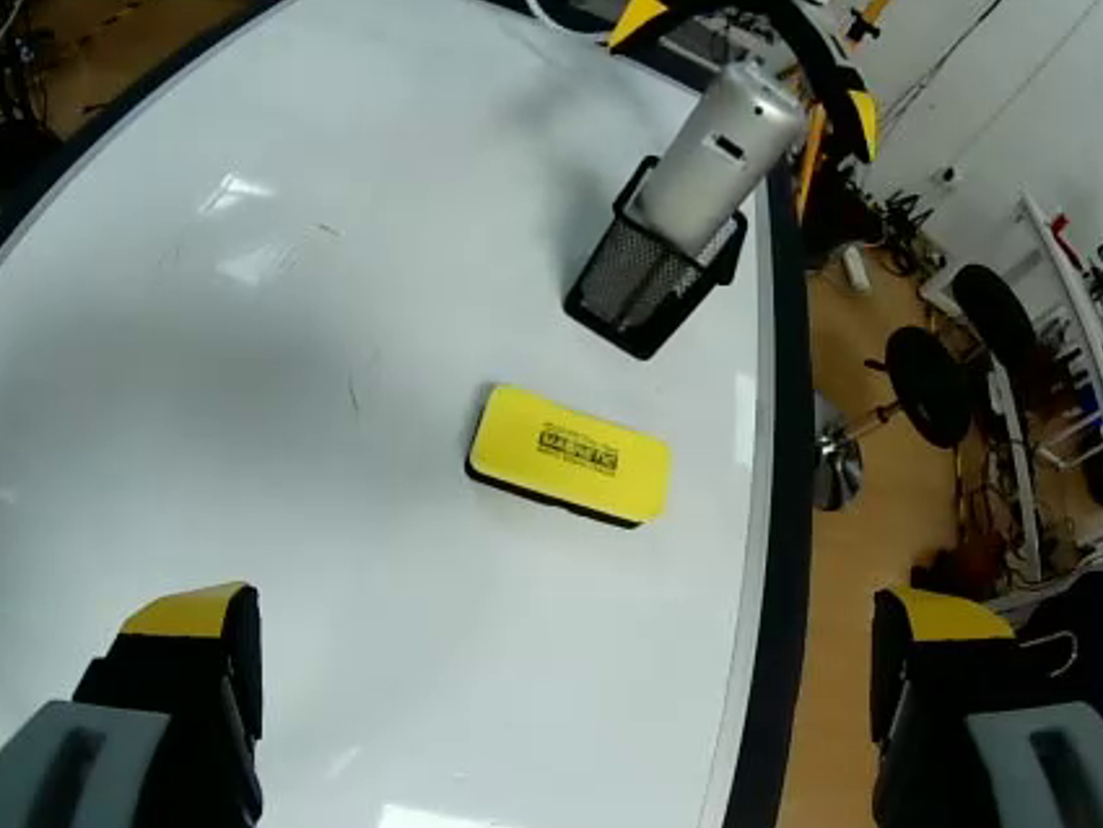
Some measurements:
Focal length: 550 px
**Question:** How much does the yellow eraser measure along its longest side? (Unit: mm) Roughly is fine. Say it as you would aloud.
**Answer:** One hundred nine millimetres

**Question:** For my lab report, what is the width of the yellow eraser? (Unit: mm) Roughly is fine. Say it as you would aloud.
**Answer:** Fifty-three millimetres

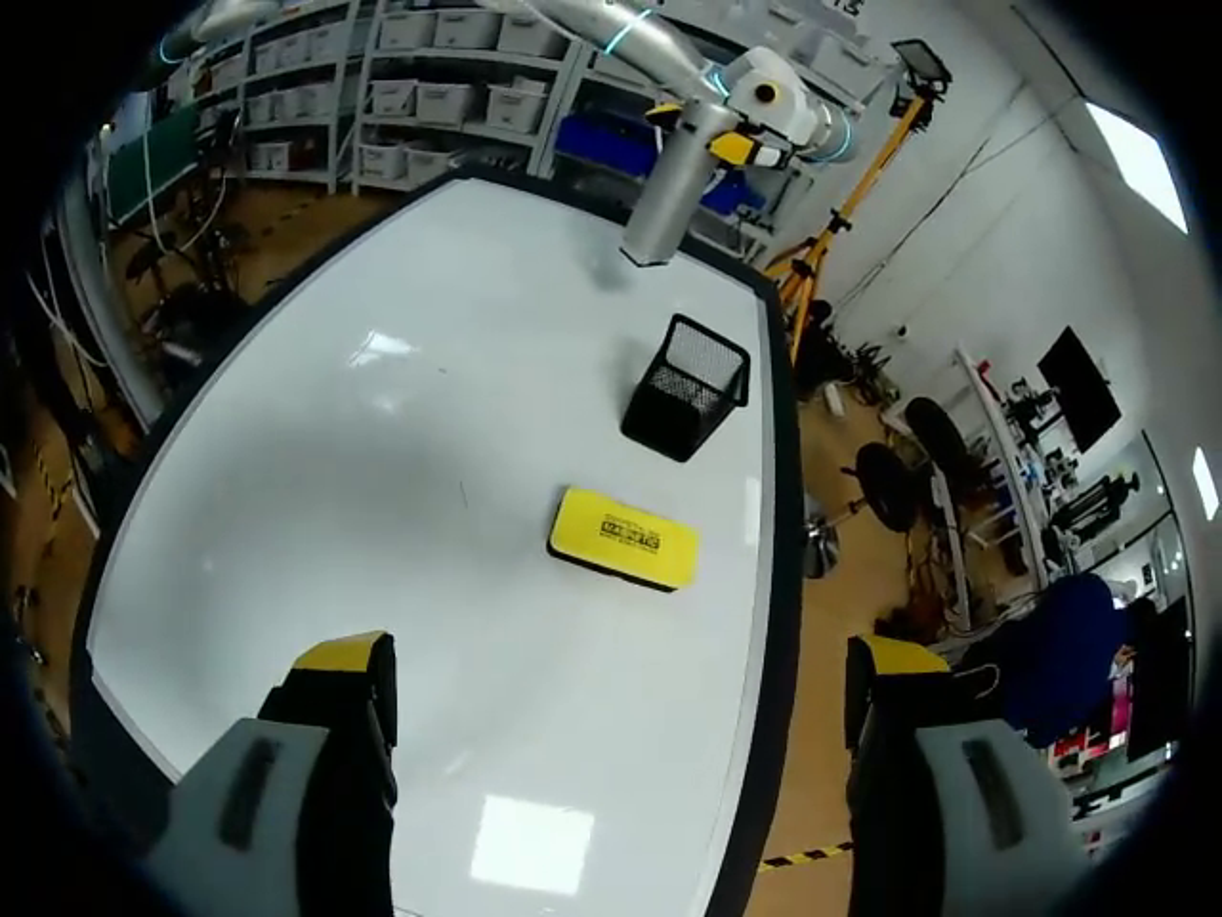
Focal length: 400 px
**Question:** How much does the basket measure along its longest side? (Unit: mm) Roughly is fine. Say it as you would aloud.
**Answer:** One hundred twenty millimetres

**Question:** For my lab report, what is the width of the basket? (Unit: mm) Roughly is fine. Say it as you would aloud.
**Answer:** Seventy-three millimetres

